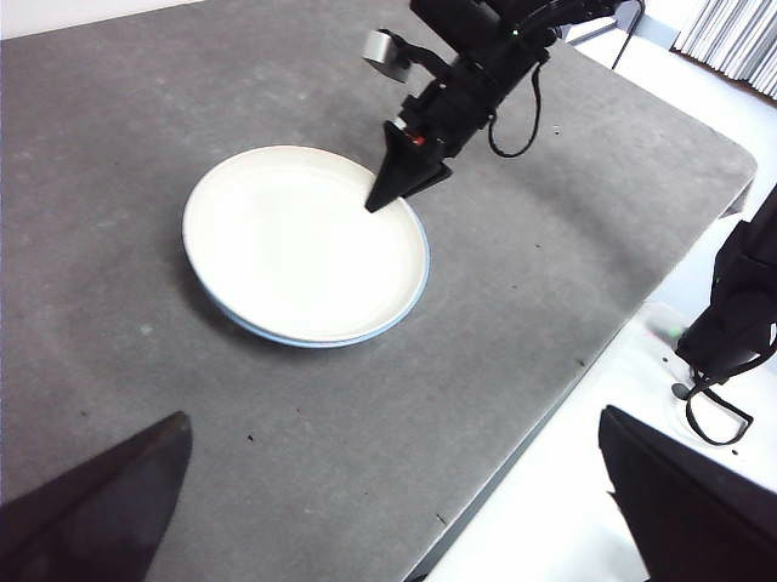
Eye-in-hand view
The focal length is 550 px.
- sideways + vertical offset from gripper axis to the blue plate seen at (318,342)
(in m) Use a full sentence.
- To center the blue plate seen at (318,342) on the tool axis, the gripper moves 0.065 metres left and 0.124 metres down.
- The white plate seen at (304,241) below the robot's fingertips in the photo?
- No.
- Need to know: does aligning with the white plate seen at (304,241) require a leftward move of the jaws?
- yes
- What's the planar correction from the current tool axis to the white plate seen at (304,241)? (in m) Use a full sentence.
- To center the white plate seen at (304,241) on the tool axis, the gripper moves 0.089 metres left and 0.066 metres down.
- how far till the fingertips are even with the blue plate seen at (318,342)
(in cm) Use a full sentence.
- The along-axis distance from the fingertips to the blue plate seen at (318,342) works out to 29.9 centimetres.
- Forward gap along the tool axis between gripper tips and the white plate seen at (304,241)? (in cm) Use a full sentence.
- Measured along the approach axis, the fingertips are short of the white plate seen at (304,241) by 39.4 centimetres.
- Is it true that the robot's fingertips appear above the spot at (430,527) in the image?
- Yes.
